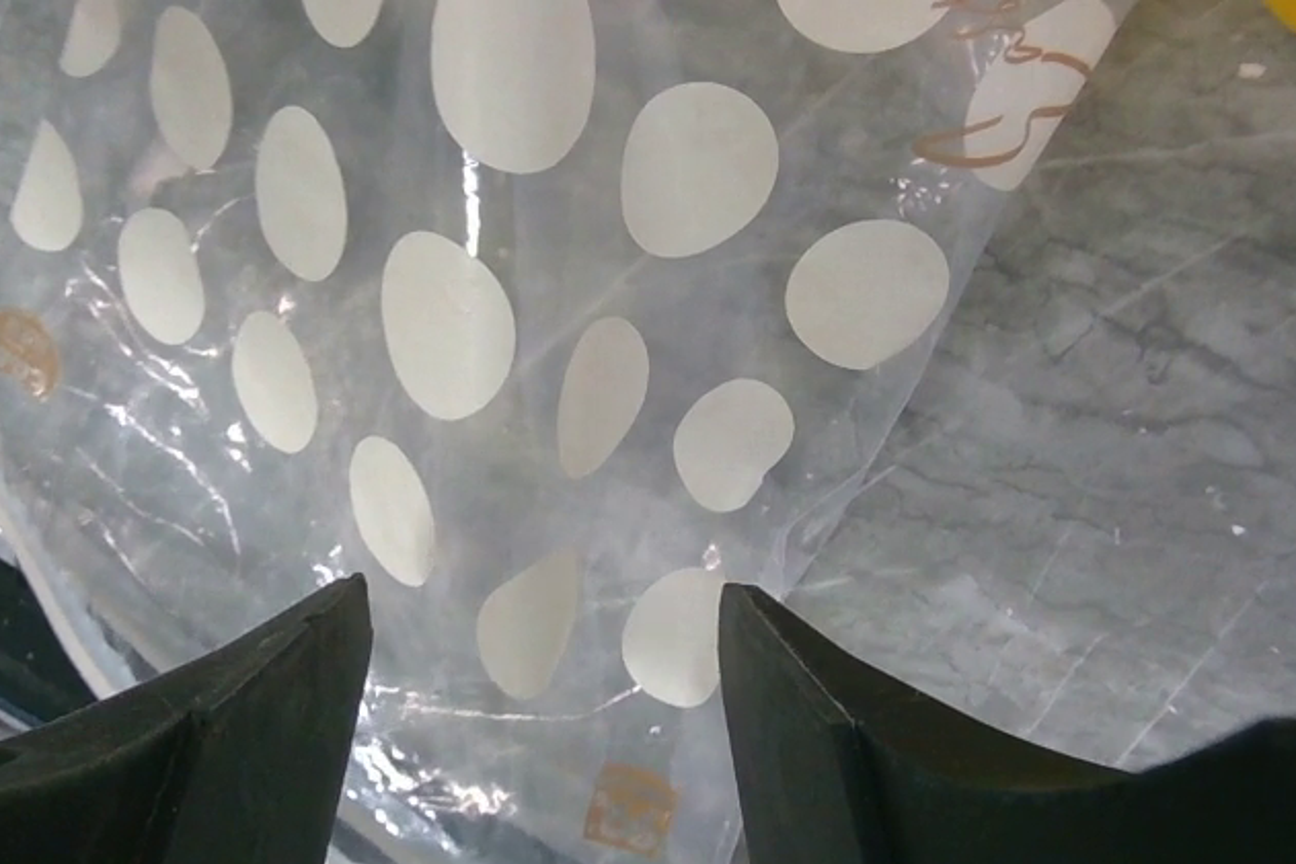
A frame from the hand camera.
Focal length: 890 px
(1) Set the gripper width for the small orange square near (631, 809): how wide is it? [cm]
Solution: 1.8cm.
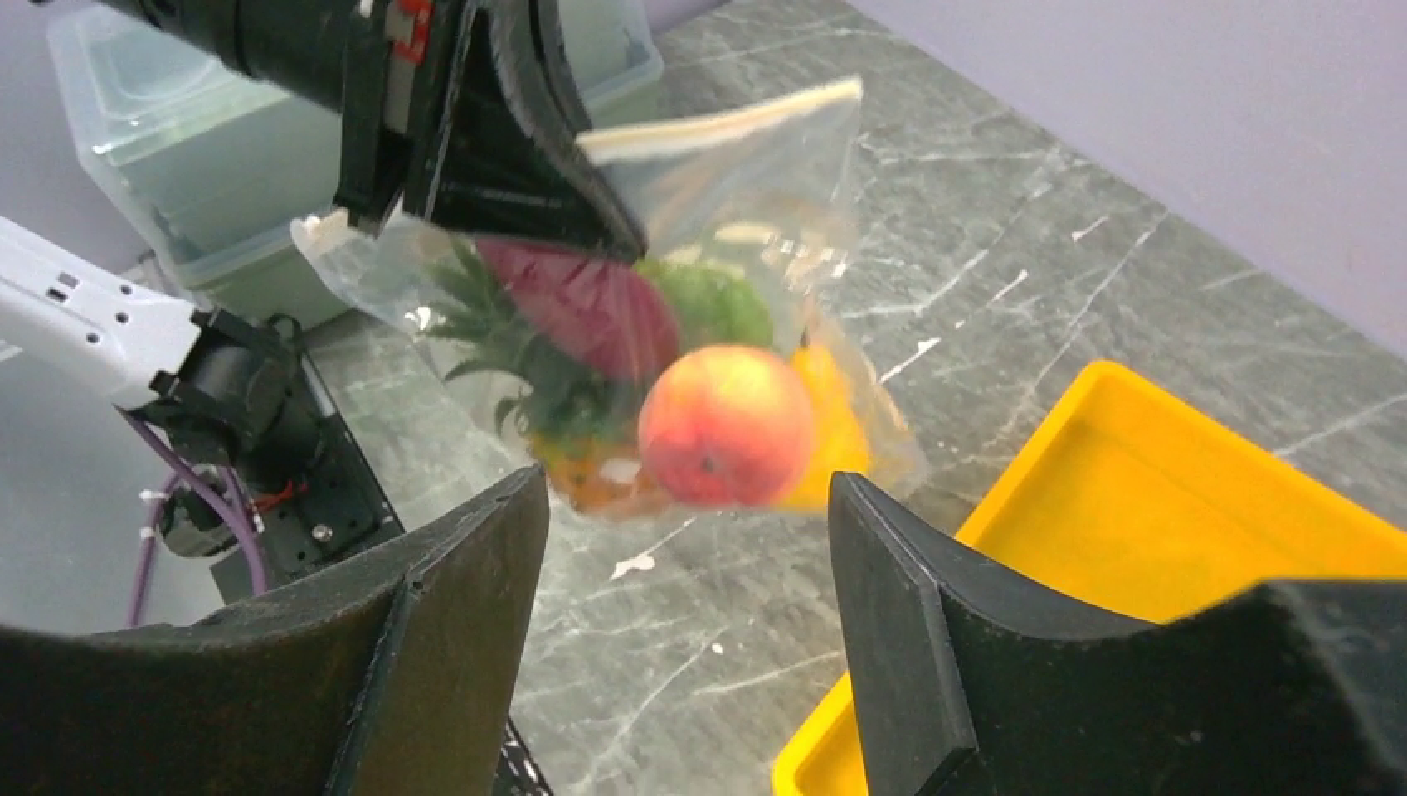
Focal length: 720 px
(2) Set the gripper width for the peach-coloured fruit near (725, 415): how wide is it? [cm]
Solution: 7.3cm.
